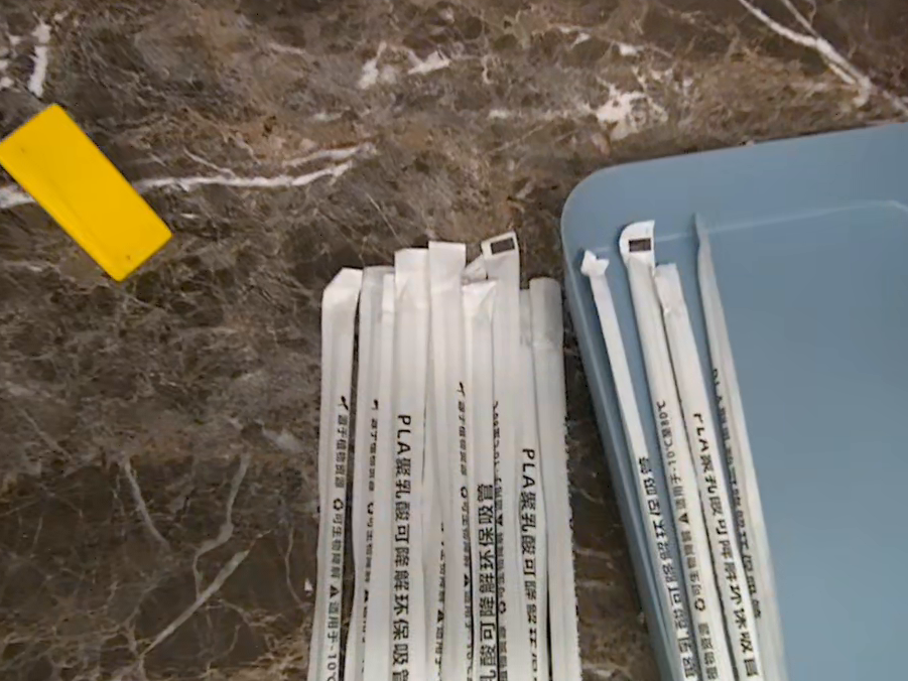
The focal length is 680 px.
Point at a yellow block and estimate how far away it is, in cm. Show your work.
Location: (52, 157)
Edge pixels: (53, 219), (113, 165)
Apparent span = √((113 − 53)² + (219 − 165)²) = 81 px
Actual span ≈ 3.0 cm
Distance = focal length × actual span ÷ apparent span = 680 × 3.0 ÷ 81 = 25.2 cm
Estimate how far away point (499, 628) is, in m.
0.236
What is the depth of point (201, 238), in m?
0.285
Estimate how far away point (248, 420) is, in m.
0.262
